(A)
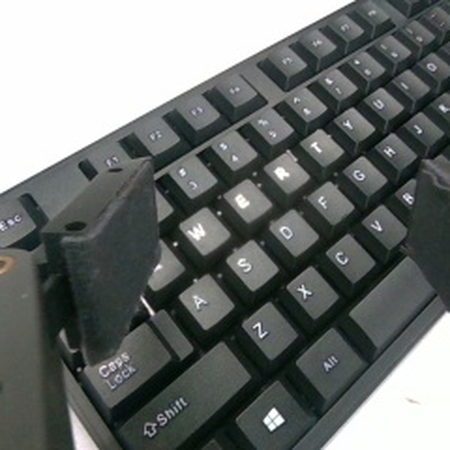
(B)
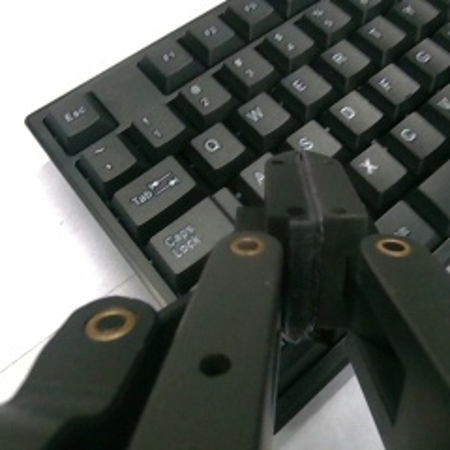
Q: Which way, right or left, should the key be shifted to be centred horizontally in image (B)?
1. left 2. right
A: 2.
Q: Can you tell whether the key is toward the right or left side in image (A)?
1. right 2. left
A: 1.
